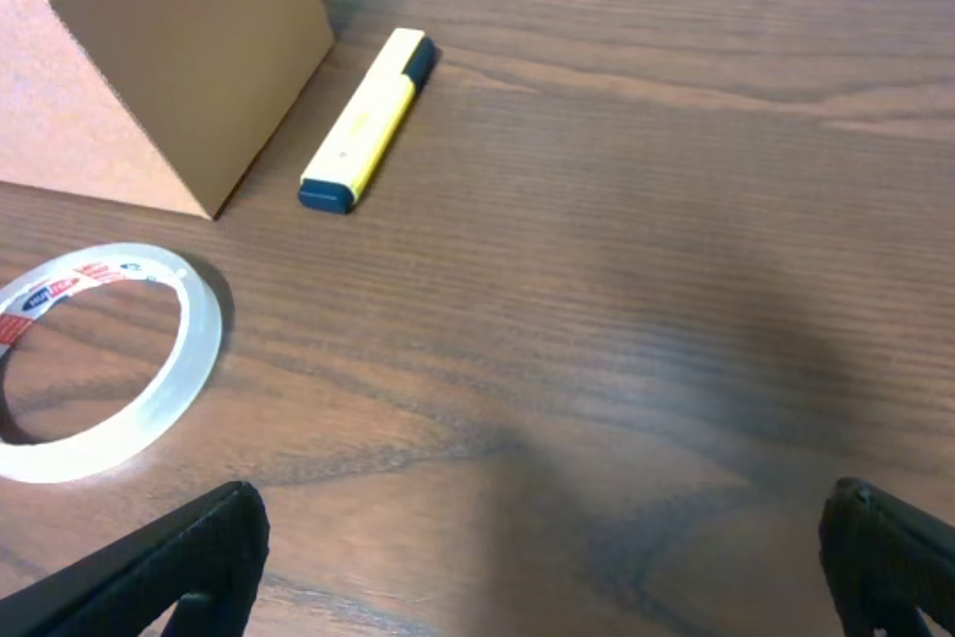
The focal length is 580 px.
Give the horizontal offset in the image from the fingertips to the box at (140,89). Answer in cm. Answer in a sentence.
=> Compared with the fingertips, the box at (140,89) sits off to the side by 14.2 cm left.
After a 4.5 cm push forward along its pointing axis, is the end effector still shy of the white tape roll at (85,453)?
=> Yep
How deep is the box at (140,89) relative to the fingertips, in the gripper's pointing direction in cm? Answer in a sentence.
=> The gripper's remaining advance to be level with the box at (140,89) is 14.4 cm.
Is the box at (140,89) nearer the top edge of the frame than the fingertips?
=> Yep.
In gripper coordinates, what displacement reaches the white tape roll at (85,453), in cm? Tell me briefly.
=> You'd move 15.1 cm left, 4.9 cm down and 8.0 cm forward.
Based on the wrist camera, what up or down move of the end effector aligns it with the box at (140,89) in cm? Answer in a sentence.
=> Looking through the wrist camera, the vertical separation between the gripper's forward line and the box at (140,89) is 6.1 cm up.
